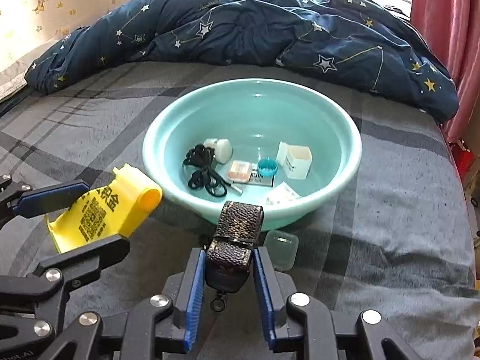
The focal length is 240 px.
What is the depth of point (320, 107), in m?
0.320
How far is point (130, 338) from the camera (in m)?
0.059
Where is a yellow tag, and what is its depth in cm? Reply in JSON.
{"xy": [115, 208], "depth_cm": 12.8}
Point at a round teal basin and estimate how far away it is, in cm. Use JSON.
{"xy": [258, 113], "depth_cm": 38.3}
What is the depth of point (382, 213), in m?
0.289
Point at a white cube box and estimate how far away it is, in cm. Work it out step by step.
Location: (295, 157)
Opposite edges: (290, 178), (296, 145)
Apparent size = √((296 − 290)² + (178 − 145)²) = 34 px
Real size ≈ 4.9 cm
Depth = focal length × real size ÷ apparent size = 240 × 4.9 ÷ 34 = 34.6 cm
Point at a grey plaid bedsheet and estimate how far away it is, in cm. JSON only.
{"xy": [389, 245], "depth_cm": 25.5}
